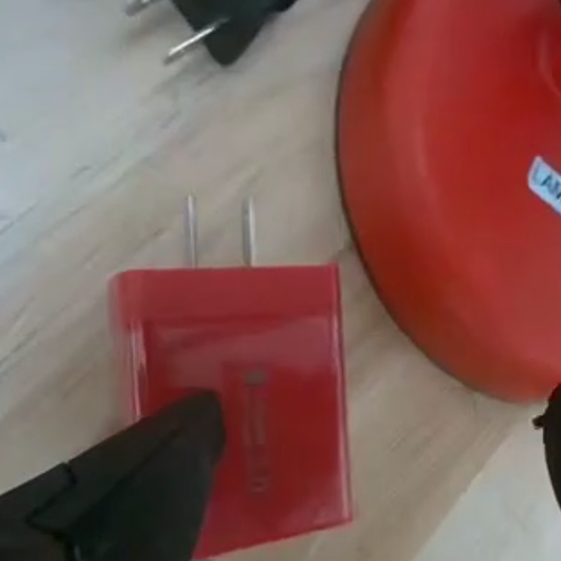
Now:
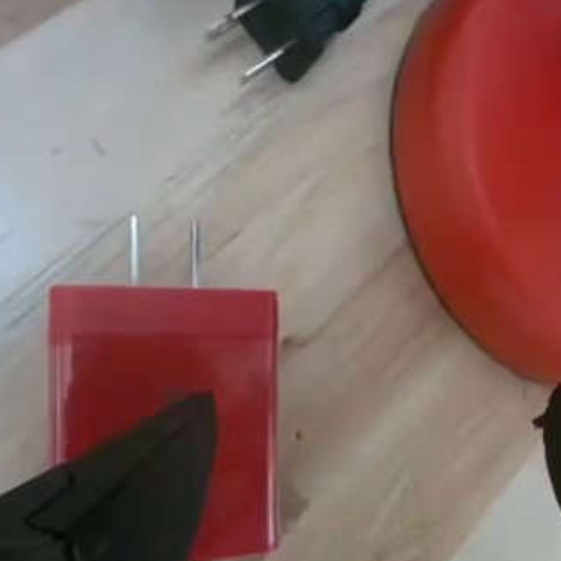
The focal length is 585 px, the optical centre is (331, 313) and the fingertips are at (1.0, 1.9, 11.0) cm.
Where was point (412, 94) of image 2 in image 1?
[359, 86]
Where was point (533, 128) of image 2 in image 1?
[487, 124]
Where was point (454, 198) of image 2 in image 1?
[402, 197]
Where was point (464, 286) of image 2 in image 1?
[413, 292]
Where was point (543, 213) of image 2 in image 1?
[498, 216]
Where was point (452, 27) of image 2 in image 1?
[403, 13]
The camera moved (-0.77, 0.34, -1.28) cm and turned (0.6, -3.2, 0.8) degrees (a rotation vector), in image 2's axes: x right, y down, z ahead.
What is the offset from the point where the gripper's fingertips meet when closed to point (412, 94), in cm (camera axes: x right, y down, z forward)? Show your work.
Match in image 1: (359, 86)
Lens distortion: small
Without the rotation = (359, 86) rotated by (-0.6, 3.2, -0.8) degrees = (389, 92)
Disparity in x = 389 - 412 = -23 px
Pixels from centre = 389 - 331 = 58 px
Depth = (focal length × move right - pixels from centre × move ahead) / disparity = (585 × (-0.77) - 58 × (-1.28)) / (-23) = (-450.45 - (-74.24)) / (-23) = -376.21 / (-23) = 16.4 cm
Right of the camera = (x - centre x) × depth / focal length = (412 - 331) × 16.4 / 585 = 2.3 cm
Down from the camera = (y - centre y) × depth / focal length = (94 - 313) × 16.4 / 585 = -6.1 cm
From the fingertips = (right, down, depth) - fingertips = (2.3, -6.1, 16.4) - (1.0, 1.9, 11.0) = (1.3, -8.0, 5.4) cm
Is that point where the fingertips would close? no
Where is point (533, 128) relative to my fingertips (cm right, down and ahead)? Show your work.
Match in image 1: (487, 124)
Lens distortion: small
Without the rotation = (487, 124) rotated by (-0.6, 3.2, -0.8) degrees = (519, 125)
Disparity in x = 519 - 533 = -14 px
Pixels from centre = 519 - 331 = 188 px
Depth = (focal length × move right - pixels from centre × move ahead) / disparity = (585 × (-0.77) - 188 × (-1.28)) / (-14) = (-450.45 - (-240.64)) / (-14) = -209.81 / (-14) = 15.0 cm
Right of the camera = (x - centre x) × depth / focal length = (533 - 331) × 15.0 / 585 = 5.2 cm
Down from the camera = (y - centre y) × depth / focal length = (128 - 313) × 15.0 / 585 = -4.7 cm
From the fingertips = (right, down, depth) - fingertips = (5.2, -4.7, 15.0) - (1.0, 1.9, 11.0) = (4.2, -6.6, 4.0) cm
Is that point where the fingertips would close? no
